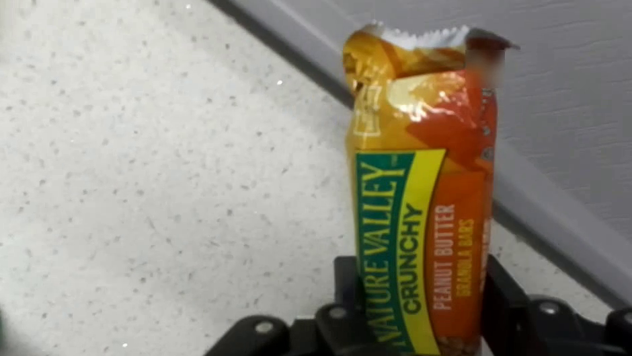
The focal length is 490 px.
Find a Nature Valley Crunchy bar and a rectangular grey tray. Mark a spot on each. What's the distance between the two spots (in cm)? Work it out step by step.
Nature Valley Crunchy bar: at (421, 79), depth ≈ 12.4 cm
Rectangular grey tray: at (624, 174), depth ≈ 20.4 cm
Offset in the image plane ≈ 10.1 cm
Depth offset = 20.4 − 12.4 = 8.0 cm
Distance = √(offset in the image plane² + depth offset²) = √(10.1² + 8.0²) = 12.9 cm
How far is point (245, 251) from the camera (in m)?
0.230
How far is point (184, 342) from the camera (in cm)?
24.8
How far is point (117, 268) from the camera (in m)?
0.237
